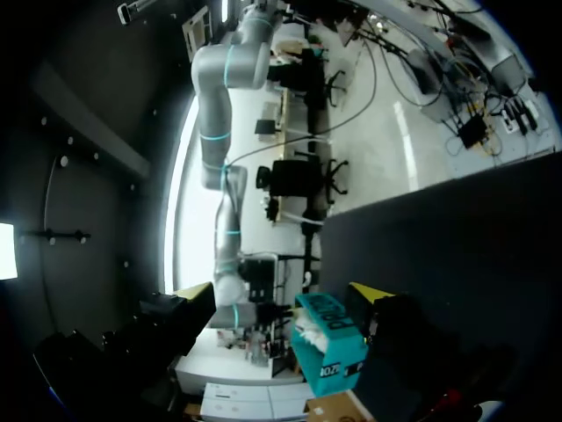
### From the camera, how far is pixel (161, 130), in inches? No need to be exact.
roughly 104 inches

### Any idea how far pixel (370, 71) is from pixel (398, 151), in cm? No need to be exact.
roughly 115 centimeters

